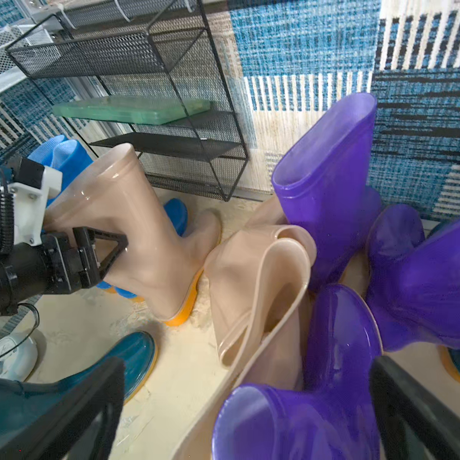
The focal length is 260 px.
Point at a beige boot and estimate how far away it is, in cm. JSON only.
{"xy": [110, 200], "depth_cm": 32.6}
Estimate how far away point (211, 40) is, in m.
0.407
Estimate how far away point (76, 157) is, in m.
0.346
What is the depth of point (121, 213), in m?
0.340
